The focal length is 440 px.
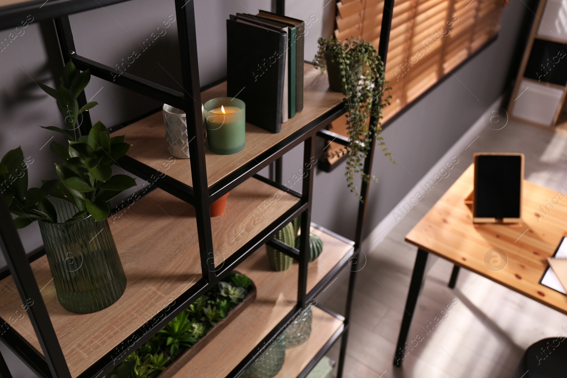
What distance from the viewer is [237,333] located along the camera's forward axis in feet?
4.65

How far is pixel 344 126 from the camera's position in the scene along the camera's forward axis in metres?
2.10

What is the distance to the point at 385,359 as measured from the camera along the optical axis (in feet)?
7.41

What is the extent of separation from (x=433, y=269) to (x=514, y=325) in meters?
0.54

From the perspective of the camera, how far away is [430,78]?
8.87ft

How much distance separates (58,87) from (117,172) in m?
0.26

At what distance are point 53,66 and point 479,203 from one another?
1.67 metres

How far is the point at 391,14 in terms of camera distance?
125cm

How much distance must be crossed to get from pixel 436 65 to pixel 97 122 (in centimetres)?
246

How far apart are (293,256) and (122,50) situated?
2.59 ft

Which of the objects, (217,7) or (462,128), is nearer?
(217,7)

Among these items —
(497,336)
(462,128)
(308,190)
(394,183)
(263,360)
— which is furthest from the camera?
(462,128)

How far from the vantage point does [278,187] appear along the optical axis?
52.9 inches

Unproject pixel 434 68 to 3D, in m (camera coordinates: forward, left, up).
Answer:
(2.74, -0.94, 0.75)

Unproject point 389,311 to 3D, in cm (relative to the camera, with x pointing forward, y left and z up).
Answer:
(250, -60, -69)

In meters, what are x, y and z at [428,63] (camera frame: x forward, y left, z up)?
(2.64, -0.87, 0.75)

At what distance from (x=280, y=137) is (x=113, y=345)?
1.89 ft

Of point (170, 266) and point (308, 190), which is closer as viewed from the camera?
point (170, 266)

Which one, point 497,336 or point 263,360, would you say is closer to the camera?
point 263,360

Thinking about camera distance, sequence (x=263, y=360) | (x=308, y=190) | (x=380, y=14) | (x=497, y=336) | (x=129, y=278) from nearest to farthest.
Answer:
1. (x=129, y=278)
2. (x=308, y=190)
3. (x=263, y=360)
4. (x=380, y=14)
5. (x=497, y=336)

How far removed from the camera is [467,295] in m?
2.60

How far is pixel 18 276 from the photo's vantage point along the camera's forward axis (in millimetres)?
634

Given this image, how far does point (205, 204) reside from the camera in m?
0.89
